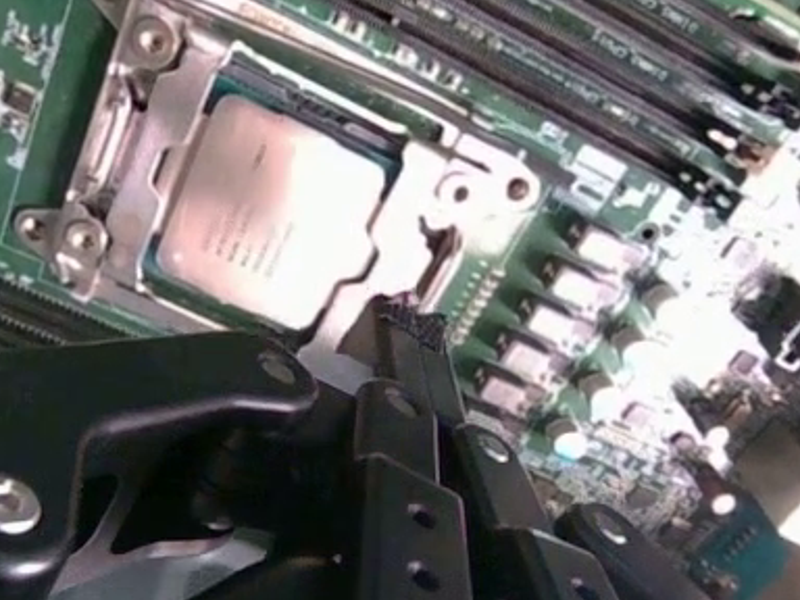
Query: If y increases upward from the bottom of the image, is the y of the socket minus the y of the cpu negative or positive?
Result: positive
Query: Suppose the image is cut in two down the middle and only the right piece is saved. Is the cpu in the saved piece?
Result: no
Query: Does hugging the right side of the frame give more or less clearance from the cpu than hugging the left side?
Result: more
